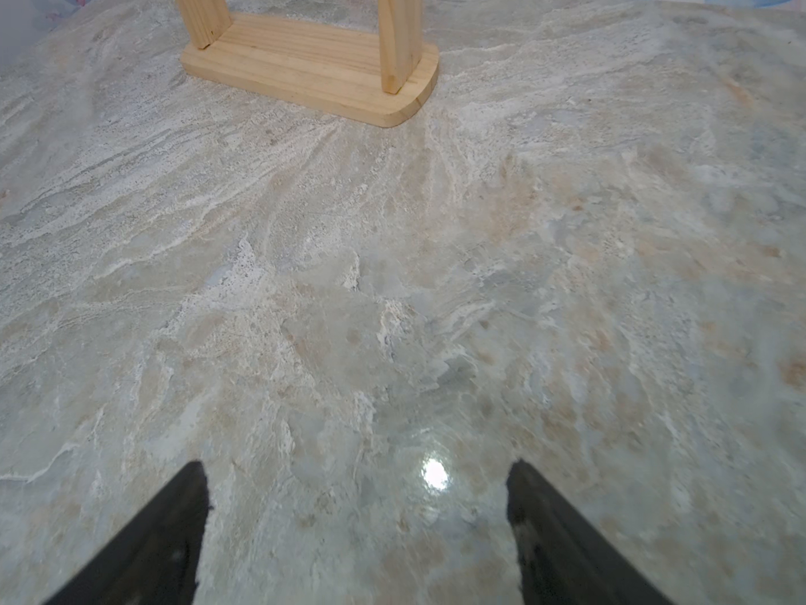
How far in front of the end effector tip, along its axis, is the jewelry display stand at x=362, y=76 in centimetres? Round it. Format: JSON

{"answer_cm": 29}

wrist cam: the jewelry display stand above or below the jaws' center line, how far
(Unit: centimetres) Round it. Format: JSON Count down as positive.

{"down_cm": -7}

